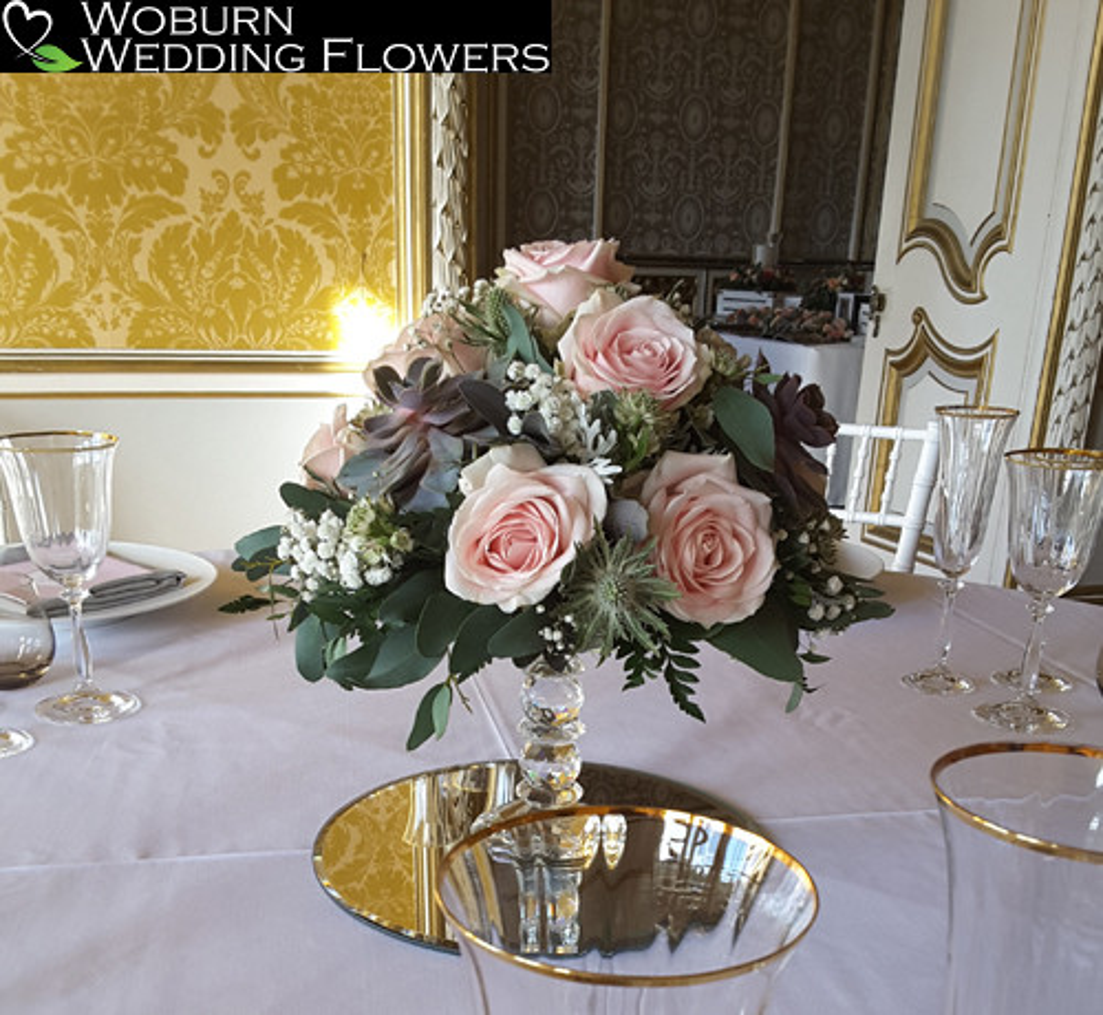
Between the baby's breath sprig at [345, 548] and the point at [839, 738], the one closer to the camera is the baby's breath sprig at [345, 548].
Relative to the camera, the flower arrangement at [561, 499] sits at a depth of 763 millimeters.
The pink rose at [709, 537] sits 780 millimeters from the camera.
The distance of the baby's breath sprig at [345, 548] from the wine glass at [962, 519] is about 520 millimeters.
The white plate at [157, 563] is at a depth of 1306 millimeters.
In camera coordinates, the wine glass at [962, 519] has a depth of 1144 millimeters.
From the lens, the point at [951, 499] is about 1146 millimeters away.
